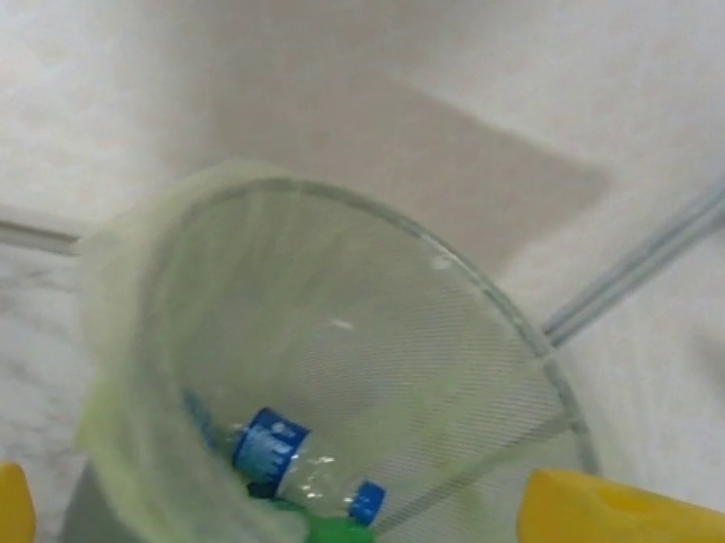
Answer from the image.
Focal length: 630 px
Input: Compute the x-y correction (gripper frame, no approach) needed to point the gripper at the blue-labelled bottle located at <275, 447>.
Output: 0.002 meters to the left, 0.251 meters down.
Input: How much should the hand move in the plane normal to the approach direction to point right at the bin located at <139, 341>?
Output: 0.054 meters to the left, 0.061 meters down.
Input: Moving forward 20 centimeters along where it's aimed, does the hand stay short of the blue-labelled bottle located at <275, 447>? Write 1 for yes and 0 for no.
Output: 1
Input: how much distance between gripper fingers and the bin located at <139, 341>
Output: About 0.158 meters.
